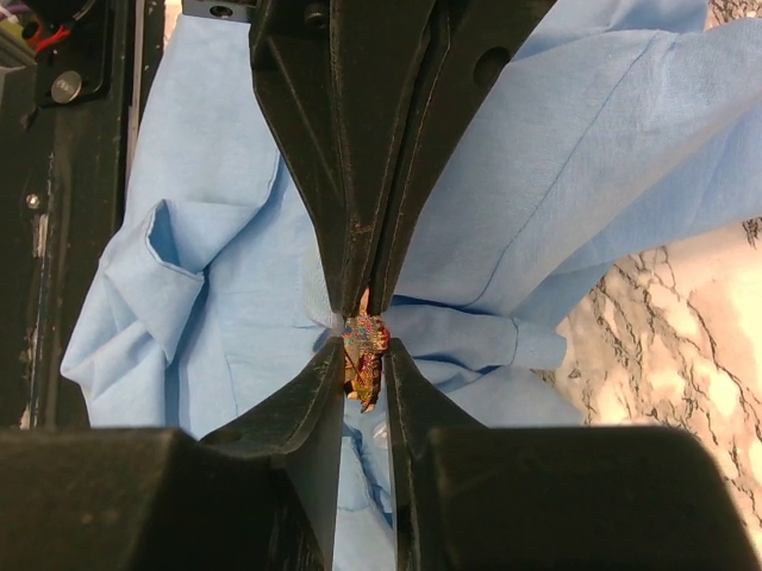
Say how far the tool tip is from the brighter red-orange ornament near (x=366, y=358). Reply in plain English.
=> The distance from the fingertips to the brighter red-orange ornament near (x=366, y=358) is 14 millimeters.
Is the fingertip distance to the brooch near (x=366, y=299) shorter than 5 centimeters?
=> yep
